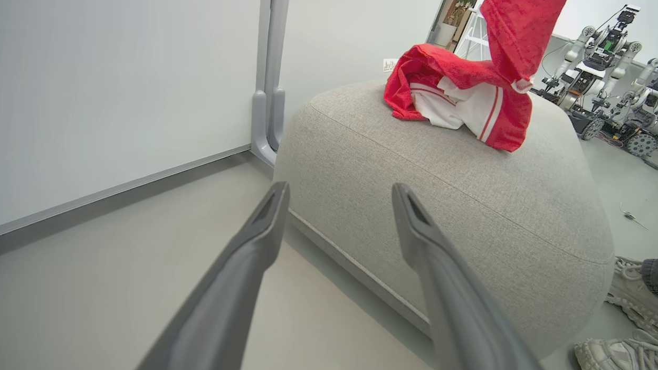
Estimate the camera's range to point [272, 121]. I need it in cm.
81.9 cm
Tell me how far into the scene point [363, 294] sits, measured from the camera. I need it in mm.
568 mm
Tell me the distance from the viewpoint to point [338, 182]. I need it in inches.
17.7 in
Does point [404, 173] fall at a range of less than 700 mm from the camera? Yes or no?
yes
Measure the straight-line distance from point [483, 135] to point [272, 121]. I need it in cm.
60.1 cm
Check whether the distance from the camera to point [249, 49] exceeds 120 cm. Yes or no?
no
